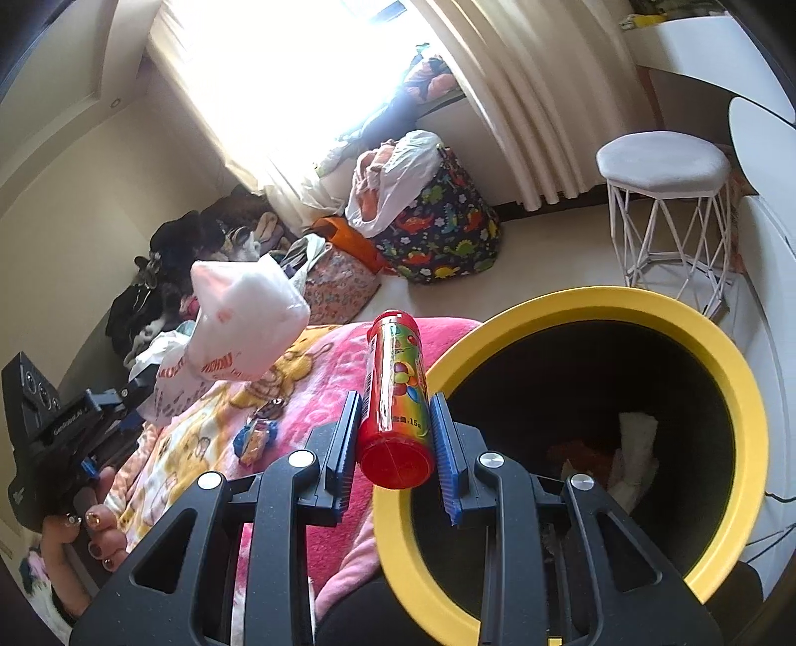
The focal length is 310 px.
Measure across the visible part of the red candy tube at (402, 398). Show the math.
Actual size ≈ 2.5 cm
Opposite edges: (363, 402), (427, 396)
Apparent size = √((427 − 363)² + (402 − 396)²) = 64 px
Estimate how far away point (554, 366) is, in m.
0.247
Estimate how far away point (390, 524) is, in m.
0.172
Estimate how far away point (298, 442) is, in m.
0.323
